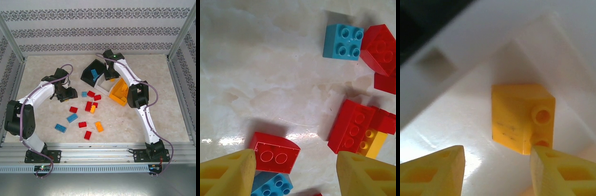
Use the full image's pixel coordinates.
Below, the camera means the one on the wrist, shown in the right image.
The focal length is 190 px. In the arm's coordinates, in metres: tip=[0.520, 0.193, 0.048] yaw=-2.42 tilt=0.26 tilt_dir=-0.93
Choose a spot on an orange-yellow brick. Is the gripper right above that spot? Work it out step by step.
Orange-yellow brick: at (521, 115)
Spot straight below the gripper: (497, 138)
Gap right in the picture: about 0.012 m
Gap up in the picture: about 0.019 m
Picture right, in the arm's axes = (cos(yaw), sin(yaw)) = (cos(-2.42), sin(-2.42)) = (-0.751, -0.661)
Picture up, in the arm's axes = (-sin(yaw), cos(yaw)) = (0.661, -0.751)
Move = gap right * picture right + gap up * picture up = 0.012 * (-0.751, -0.661) + 0.019 * (0.661, -0.751) = (0.004, -0.022) m
Target = tip + move = (0.520, 0.193) + (0.004, -0.022) = (0.524, 0.171) m
Length of the move = sqrt(0.004^2 + (-0.022)^2) = 0.022 m
Lined up (within 0.02 m)? 0.022 >= 0.02, so no
